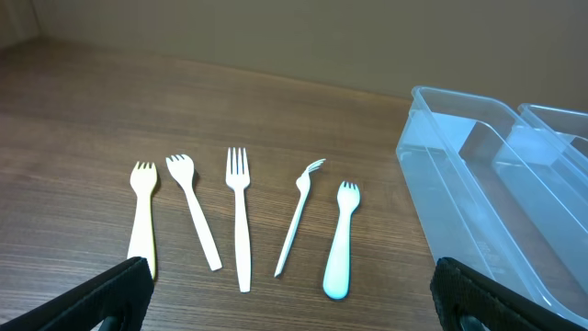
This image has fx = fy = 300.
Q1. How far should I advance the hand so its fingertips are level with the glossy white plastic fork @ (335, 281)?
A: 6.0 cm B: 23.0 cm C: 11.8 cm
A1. C: 11.8 cm

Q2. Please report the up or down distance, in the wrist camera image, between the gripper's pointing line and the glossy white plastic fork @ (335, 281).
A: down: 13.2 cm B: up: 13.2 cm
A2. A: down: 13.2 cm

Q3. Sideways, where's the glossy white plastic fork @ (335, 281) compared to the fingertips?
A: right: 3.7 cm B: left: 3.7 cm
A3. A: right: 3.7 cm

